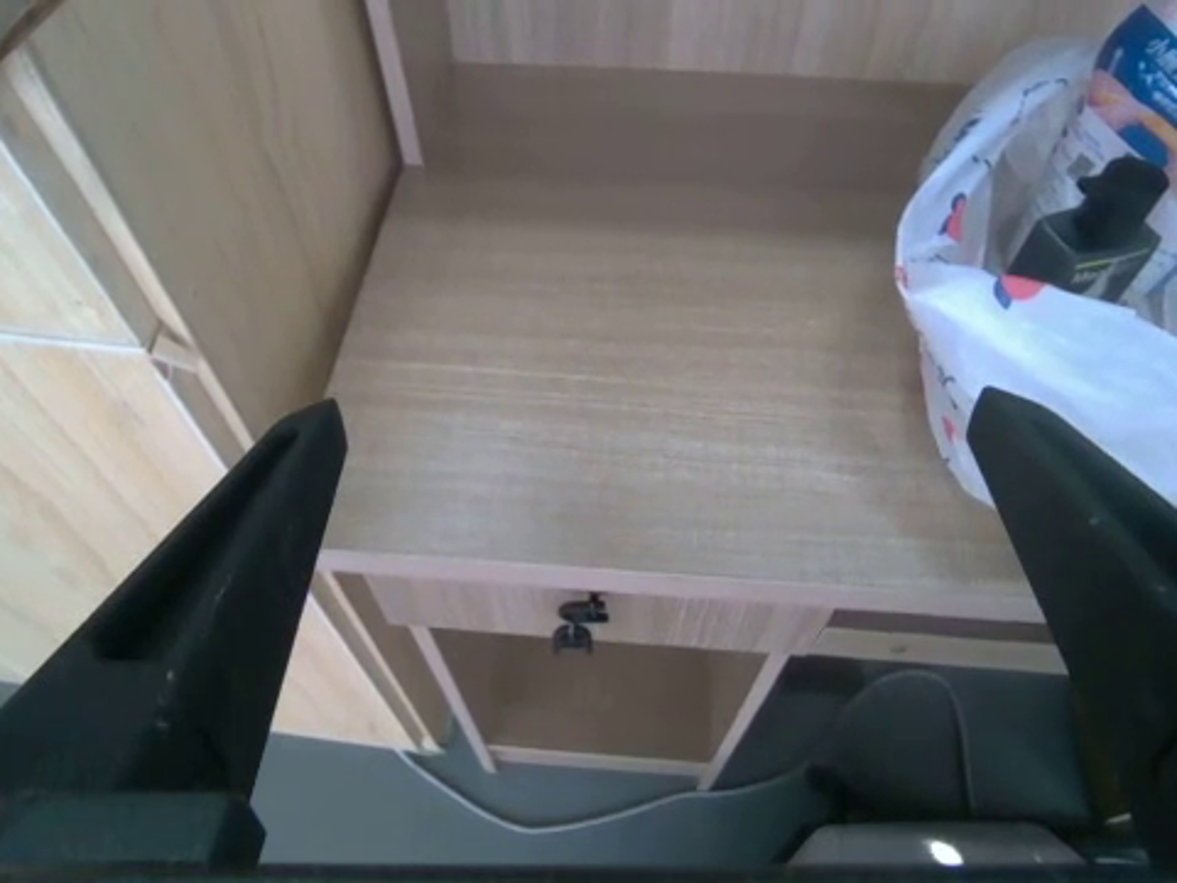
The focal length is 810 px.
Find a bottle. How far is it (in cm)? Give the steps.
Pixel: (1087, 248)
Edge pixels: (1069, 208), (1143, 264)
Span in pixels = sqrt((1143 - 1069)**2 + (264 - 208)**2) = 93 px
Real span ~ 5.1 cm
Distance from the camera = focal length * real span / span in pixels = 810 * 5.1 / 93 = 44.4 cm
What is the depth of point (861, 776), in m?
1.029
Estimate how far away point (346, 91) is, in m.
0.511
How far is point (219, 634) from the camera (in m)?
0.087
